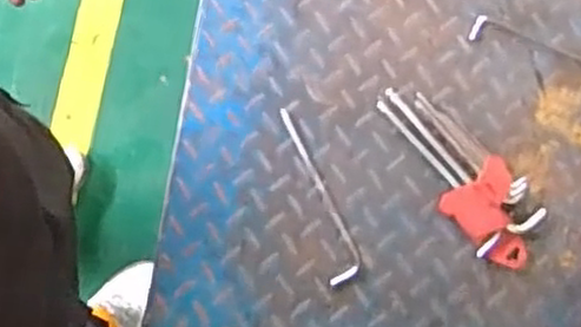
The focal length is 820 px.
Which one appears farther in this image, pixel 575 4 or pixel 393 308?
pixel 575 4

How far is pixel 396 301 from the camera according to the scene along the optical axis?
0.836m

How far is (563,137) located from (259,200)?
324 millimetres

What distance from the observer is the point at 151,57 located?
1.595 metres

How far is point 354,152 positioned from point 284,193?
0.086 metres

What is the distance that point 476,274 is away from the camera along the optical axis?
84.9 centimetres

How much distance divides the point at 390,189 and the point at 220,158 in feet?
0.587

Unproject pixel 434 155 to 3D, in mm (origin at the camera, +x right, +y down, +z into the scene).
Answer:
(149, -9, 867)

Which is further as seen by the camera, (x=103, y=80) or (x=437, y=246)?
(x=103, y=80)

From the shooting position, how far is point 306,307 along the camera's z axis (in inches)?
32.65

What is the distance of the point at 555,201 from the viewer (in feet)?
2.871

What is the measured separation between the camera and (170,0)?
1620 millimetres

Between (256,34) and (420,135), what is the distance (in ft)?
0.667

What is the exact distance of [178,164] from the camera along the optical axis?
837 millimetres

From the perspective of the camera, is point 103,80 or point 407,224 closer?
point 407,224

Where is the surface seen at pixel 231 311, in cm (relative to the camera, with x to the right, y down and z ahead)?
(-5.9, 14.8, 82.5)

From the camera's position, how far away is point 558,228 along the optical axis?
87.1 cm

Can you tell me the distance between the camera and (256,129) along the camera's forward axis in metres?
0.855

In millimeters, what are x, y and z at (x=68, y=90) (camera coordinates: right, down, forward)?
(-436, -144, 1581)

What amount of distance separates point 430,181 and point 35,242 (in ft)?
1.776

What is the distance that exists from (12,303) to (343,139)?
1.804 ft

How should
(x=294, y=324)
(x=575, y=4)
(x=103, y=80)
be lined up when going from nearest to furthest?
(x=294, y=324) → (x=575, y=4) → (x=103, y=80)

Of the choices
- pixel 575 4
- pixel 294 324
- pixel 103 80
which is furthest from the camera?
pixel 103 80
